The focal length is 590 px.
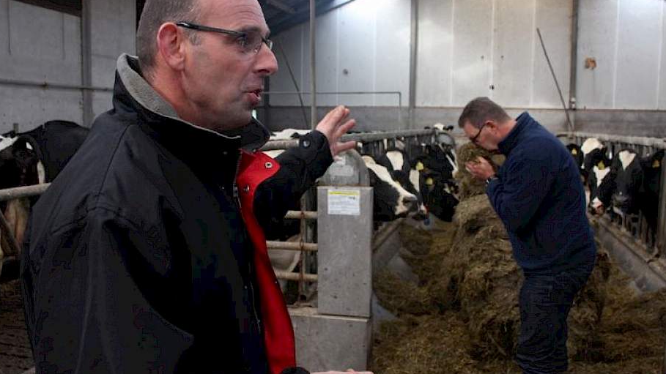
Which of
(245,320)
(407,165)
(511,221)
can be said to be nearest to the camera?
(245,320)

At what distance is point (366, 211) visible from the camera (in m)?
3.89

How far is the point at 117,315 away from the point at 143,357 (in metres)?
0.08

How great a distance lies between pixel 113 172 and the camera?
1.00 meters

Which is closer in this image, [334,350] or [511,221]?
[511,221]

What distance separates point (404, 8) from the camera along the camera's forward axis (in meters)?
15.9

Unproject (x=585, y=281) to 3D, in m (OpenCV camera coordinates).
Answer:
(1.37, 0.51, 3.20)

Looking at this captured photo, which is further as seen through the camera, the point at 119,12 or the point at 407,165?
the point at 119,12

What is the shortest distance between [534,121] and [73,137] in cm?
395

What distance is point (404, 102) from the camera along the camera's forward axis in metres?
16.1

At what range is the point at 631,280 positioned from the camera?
602 centimetres

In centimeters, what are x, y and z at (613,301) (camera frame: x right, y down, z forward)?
(252, 103, 530)

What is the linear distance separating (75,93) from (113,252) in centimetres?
950

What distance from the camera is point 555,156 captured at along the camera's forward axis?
124 inches

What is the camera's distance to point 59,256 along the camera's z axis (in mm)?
932

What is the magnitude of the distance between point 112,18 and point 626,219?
339 inches

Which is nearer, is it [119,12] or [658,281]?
[658,281]

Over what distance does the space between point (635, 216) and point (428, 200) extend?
243 centimetres

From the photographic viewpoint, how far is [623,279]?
598 cm

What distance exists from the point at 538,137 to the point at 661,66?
13639 millimetres

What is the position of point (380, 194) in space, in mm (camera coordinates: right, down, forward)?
(420, 64, 5213)

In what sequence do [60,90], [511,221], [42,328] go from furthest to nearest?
[60,90], [511,221], [42,328]

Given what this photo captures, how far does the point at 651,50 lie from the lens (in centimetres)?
1462
